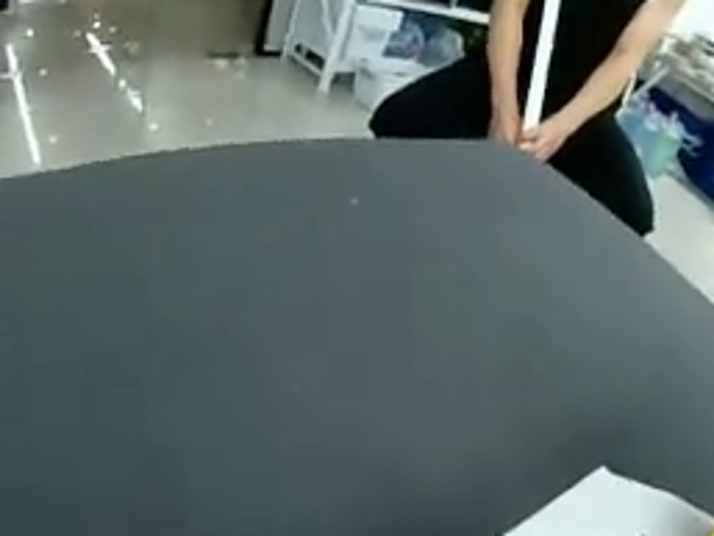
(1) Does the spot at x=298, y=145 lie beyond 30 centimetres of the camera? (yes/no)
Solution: yes
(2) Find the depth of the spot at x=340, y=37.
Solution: 292.9 centimetres
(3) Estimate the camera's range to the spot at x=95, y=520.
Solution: 25.0 centimetres
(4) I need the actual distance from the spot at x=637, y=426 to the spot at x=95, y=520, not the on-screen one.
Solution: 38.3 centimetres
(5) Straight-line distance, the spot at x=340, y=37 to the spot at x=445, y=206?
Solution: 260.3 centimetres
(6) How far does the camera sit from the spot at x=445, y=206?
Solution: 60.6 centimetres
